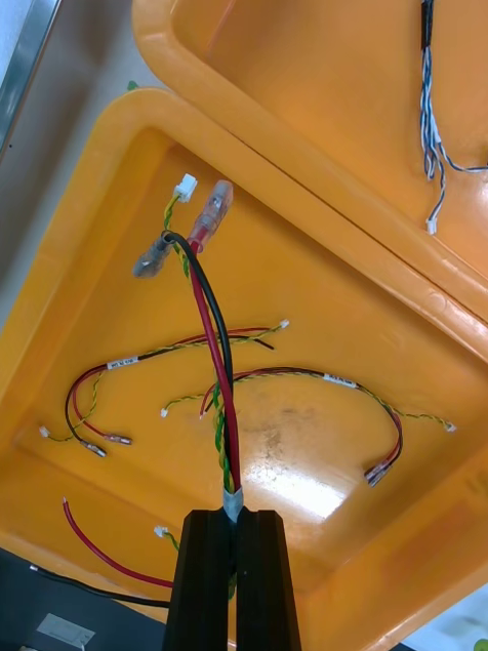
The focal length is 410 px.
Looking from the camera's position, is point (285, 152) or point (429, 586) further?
point (429, 586)

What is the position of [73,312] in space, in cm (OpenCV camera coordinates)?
(-11.4, -0.9, 26.7)

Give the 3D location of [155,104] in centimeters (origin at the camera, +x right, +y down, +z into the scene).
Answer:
(-3.6, -8.9, 16.0)

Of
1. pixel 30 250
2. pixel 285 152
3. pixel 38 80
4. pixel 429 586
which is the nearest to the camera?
pixel 285 152

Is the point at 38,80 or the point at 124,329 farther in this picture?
the point at 124,329

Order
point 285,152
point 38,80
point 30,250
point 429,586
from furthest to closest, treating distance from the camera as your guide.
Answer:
point 429,586, point 30,250, point 38,80, point 285,152

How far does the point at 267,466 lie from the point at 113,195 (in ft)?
0.75

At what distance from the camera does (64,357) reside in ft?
0.93

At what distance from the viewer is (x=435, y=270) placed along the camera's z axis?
0.18m

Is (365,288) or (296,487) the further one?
(296,487)

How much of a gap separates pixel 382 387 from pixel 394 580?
0.507 feet

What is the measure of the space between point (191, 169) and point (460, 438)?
10.39 inches

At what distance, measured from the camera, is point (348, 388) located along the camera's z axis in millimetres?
283

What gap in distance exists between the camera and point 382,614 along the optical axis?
0.30m

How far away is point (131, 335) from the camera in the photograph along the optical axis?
0.27 metres

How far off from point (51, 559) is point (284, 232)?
0.881 ft

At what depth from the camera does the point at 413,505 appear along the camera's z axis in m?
0.33

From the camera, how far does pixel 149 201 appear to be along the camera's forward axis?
0.788 ft

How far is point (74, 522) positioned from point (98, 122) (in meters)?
0.28

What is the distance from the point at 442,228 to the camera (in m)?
0.24

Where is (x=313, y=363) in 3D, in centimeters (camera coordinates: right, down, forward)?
(4.7, 2.6, 27.7)

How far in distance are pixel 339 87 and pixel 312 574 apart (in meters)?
0.38

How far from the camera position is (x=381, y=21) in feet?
0.66
